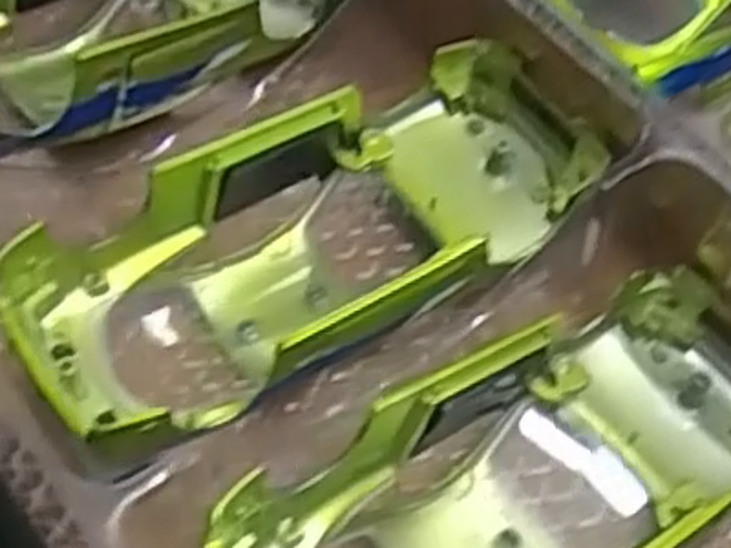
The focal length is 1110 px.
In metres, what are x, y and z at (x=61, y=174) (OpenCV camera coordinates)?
(-0.070, -0.023, 0.262)

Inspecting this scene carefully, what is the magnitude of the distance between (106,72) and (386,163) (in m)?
0.068

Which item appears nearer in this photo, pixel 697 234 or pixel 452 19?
pixel 697 234

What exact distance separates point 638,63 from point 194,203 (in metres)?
0.116

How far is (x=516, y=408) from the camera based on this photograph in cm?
24.1

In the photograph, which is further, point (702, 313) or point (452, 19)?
point (452, 19)

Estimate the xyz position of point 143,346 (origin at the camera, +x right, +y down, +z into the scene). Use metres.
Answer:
(-0.050, 0.016, 0.256)

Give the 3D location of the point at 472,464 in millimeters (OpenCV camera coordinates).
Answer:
(23, 41, 240)

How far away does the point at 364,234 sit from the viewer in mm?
279

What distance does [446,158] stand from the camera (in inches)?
10.73

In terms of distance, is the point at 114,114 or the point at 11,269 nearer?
the point at 11,269

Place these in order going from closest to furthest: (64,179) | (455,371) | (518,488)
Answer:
(455,371) < (518,488) < (64,179)

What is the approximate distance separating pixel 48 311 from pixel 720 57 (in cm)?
18.0

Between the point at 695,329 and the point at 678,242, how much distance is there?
2.1cm

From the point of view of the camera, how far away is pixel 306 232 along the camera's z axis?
0.274 metres

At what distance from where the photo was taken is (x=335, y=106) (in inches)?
10.02

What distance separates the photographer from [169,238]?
254mm

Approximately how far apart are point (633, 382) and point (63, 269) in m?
0.127

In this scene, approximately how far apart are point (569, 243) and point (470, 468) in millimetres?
55

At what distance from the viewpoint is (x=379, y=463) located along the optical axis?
22.1 centimetres

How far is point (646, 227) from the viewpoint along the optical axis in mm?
258

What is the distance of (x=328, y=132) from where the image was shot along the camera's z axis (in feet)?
0.857

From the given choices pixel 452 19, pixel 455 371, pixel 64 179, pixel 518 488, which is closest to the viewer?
pixel 455 371
